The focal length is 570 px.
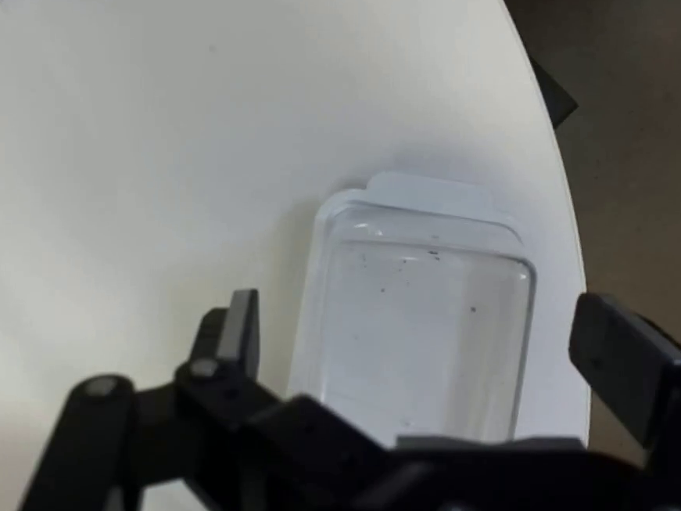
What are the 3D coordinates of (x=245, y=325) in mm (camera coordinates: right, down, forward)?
(-22, 16, 133)

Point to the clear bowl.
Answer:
[398, 300]

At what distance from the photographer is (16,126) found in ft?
0.975

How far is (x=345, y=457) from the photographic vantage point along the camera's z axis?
8.7 centimetres

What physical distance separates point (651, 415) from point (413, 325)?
0.543ft

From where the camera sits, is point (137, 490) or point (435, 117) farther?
point (435, 117)

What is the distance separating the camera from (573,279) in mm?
288

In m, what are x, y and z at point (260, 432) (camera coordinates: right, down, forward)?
(-0.013, 0.028, 0.091)

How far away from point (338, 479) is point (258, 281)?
22.5cm

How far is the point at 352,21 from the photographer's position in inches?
10.96

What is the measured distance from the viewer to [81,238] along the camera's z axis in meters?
0.305

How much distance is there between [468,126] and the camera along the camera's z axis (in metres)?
0.282

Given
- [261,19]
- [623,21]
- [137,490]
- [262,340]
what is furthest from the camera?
[623,21]

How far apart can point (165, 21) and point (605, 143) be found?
92.9 centimetres

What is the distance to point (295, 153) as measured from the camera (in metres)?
0.290

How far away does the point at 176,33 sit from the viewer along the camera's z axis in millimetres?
284

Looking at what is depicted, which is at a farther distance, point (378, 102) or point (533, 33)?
point (533, 33)

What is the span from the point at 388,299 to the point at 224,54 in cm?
14.9
